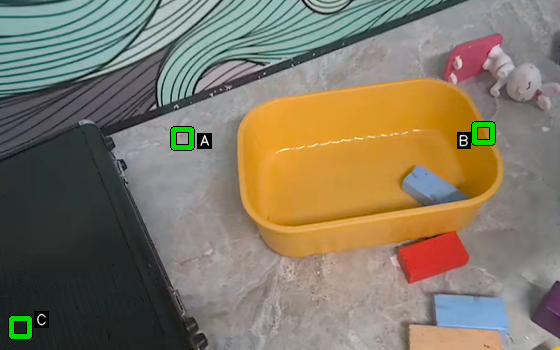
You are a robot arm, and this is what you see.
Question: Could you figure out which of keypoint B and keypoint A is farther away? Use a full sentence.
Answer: Between keypoint A and keypoint B, the one that lies farther from the camera is keypoint A.

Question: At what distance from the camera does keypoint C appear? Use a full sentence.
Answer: The z-distance from the camera to keypoint C is 342 millimeters.

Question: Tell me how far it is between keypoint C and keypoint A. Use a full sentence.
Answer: The distance of keypoint C from keypoint A is about 269 millimeters.

